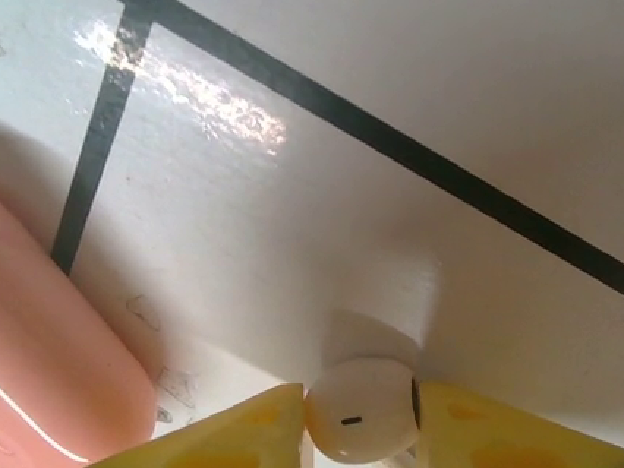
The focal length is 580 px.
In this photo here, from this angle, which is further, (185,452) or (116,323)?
(116,323)

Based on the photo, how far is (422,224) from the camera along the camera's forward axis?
7.9 centimetres

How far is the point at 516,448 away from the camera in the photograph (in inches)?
2.73

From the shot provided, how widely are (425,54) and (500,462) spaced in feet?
0.164

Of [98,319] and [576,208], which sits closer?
[576,208]

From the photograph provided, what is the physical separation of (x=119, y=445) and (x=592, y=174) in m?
0.082

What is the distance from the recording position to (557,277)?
7.8 centimetres

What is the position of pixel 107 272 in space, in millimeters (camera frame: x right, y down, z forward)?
(-34, 6, 98)

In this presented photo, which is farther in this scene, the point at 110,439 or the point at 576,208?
the point at 110,439

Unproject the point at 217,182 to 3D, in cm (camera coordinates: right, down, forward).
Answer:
(-1.3, -0.7, 8.3)

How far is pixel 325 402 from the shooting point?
9.1cm

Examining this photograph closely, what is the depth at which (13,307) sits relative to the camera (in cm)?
8.8

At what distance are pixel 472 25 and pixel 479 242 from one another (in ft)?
0.096

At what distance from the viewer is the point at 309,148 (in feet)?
0.252

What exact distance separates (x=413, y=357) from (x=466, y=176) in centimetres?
3.3

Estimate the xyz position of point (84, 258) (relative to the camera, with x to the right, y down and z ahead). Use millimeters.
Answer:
(-37, 4, 98)

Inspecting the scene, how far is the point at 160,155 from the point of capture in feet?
0.273

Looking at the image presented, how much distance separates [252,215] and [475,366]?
42mm

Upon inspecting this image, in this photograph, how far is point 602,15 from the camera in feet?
0.194

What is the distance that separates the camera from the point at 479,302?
8.4cm
